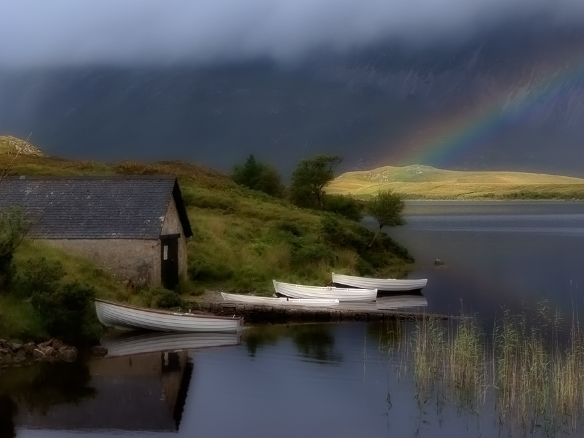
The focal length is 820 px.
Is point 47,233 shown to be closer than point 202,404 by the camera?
No

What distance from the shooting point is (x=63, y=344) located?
26745mm

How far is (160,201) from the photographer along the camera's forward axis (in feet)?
119

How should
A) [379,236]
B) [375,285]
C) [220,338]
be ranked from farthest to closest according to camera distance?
1. [379,236]
2. [375,285]
3. [220,338]

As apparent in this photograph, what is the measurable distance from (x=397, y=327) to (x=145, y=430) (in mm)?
16317

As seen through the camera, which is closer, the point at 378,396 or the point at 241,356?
the point at 378,396

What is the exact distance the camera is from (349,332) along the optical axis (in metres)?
33.1

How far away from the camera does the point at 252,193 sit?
70.2m

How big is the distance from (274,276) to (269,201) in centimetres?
2472

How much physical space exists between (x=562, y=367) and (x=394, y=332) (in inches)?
398

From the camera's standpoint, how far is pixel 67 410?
68.3 ft

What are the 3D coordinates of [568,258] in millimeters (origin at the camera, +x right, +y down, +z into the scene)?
(21266, 3058, 62837)

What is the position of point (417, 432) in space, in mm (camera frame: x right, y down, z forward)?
(3014, 5139, 19573)

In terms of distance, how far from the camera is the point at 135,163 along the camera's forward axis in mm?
73202

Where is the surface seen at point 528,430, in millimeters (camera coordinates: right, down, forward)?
(5631, 5051, 19407)

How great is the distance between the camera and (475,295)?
1757 inches

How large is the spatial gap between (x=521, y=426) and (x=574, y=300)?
22870 millimetres

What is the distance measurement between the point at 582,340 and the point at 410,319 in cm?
780

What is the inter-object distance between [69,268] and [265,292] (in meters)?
11.2

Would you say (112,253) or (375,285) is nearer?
(112,253)

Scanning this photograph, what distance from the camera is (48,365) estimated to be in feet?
82.1

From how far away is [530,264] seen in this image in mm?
59851

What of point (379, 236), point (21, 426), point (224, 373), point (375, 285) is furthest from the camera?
point (379, 236)
